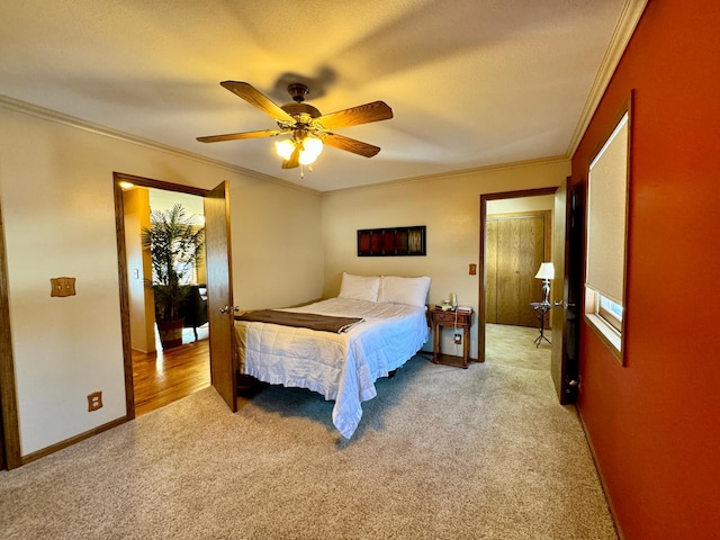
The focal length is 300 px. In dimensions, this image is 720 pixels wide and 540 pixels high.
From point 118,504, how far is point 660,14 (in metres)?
3.34

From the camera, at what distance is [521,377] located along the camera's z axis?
10.7ft

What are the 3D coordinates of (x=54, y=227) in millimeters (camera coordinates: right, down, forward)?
(-2184, -302, 2150)

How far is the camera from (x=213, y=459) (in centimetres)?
200

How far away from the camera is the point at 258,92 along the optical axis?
143cm

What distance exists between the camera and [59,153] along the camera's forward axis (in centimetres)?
217

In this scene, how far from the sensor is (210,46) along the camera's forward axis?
4.92 feet

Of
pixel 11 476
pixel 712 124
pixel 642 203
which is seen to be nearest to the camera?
pixel 712 124

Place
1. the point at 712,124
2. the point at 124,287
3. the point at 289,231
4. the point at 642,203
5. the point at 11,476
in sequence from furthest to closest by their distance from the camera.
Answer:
the point at 289,231 > the point at 124,287 > the point at 11,476 > the point at 642,203 > the point at 712,124

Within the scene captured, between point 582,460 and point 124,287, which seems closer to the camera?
point 582,460

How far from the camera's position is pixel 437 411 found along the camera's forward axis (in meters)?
2.59

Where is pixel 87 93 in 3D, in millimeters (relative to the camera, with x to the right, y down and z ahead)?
(-1729, -1116, 1906)

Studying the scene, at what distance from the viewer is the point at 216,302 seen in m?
2.87

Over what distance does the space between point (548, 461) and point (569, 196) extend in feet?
6.65

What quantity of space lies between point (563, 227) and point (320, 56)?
7.80ft

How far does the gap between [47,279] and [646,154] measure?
11.5ft

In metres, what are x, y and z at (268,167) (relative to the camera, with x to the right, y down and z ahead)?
(-1.06, -1.20, 3.49)

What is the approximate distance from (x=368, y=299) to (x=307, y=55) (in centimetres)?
294

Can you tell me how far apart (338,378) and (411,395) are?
963mm

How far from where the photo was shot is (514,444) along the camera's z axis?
6.93 feet

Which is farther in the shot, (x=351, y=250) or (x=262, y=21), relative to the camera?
(x=351, y=250)

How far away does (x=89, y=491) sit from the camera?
5.75 feet

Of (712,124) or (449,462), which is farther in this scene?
(449,462)
